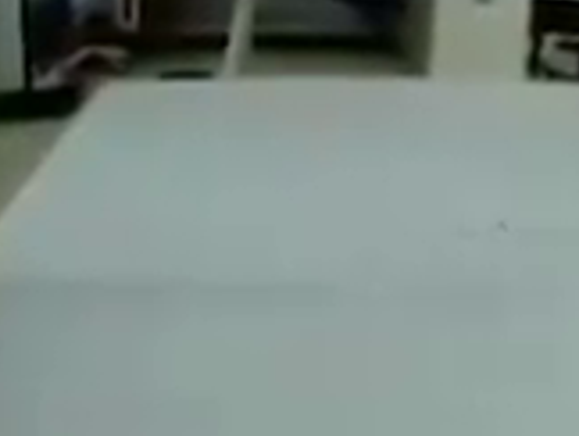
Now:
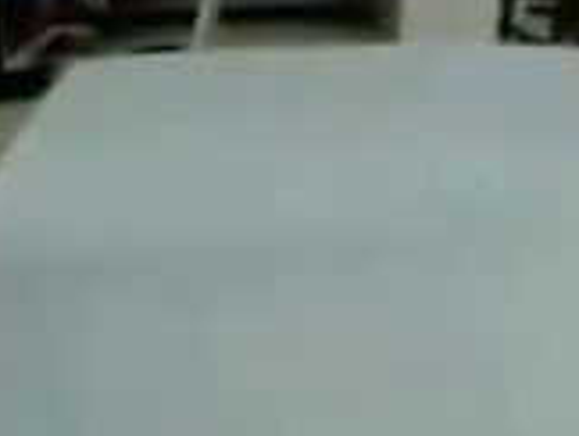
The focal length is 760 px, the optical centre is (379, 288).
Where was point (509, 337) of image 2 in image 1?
[527, 373]
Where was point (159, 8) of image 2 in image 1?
[190, 33]
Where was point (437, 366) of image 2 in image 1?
[455, 399]
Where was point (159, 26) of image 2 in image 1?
[189, 51]
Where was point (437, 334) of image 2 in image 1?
[457, 368]
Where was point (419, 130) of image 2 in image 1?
[445, 165]
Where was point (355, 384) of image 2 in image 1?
[374, 414]
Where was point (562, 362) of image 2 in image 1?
out of view
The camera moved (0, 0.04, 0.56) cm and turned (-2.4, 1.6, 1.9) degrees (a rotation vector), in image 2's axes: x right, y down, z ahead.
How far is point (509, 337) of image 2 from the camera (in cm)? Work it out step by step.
Match in image 1: (527, 373)
Lens distortion: small
Corrected for the turn = (527, 373) rotated by (2.4, -1.6, -1.9) degrees = (507, 336)
Parallax in x = 507 - 509 = -2 px, too small to triangulate
Depth by eye ≈ 50.0 cm
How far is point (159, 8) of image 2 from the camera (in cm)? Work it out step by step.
Match in image 1: (190, 33)
Lens distortion: too large to triangulate
Depth by eye ≈ 456.0 cm
